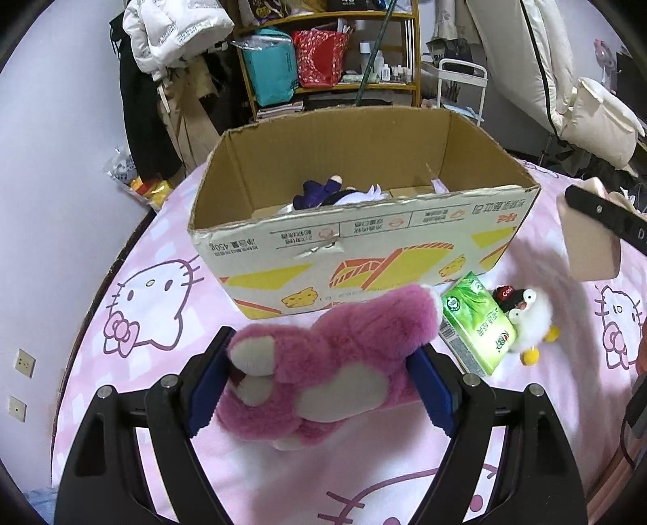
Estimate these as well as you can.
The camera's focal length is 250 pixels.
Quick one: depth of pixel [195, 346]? 19.6 cm
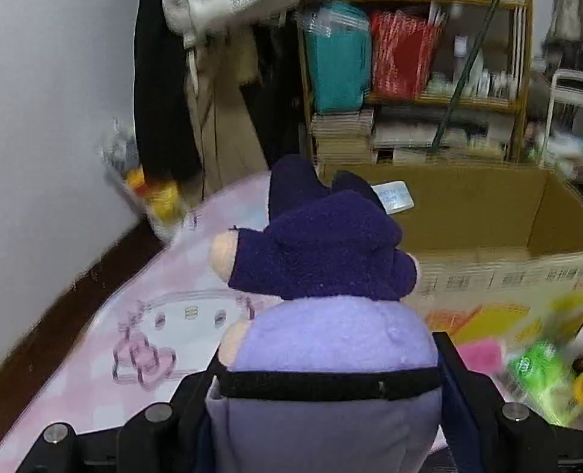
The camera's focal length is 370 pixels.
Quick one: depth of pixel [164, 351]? 34.0 cm
